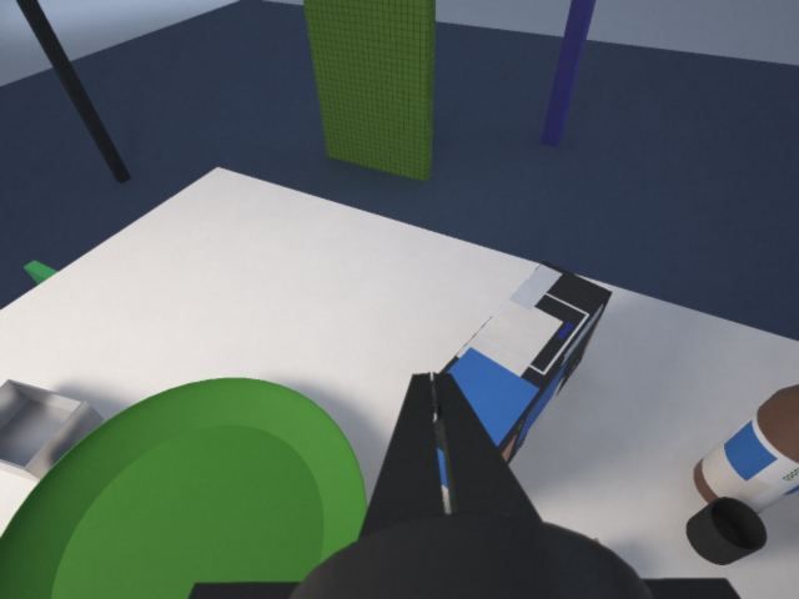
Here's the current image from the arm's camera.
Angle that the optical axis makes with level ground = 47 degrees
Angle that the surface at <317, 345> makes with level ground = 0 degrees
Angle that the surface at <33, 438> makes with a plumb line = 90 degrees
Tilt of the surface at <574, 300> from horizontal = 0 degrees
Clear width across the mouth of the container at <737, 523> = 3.1 cm
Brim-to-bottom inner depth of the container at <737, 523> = 2.9 cm
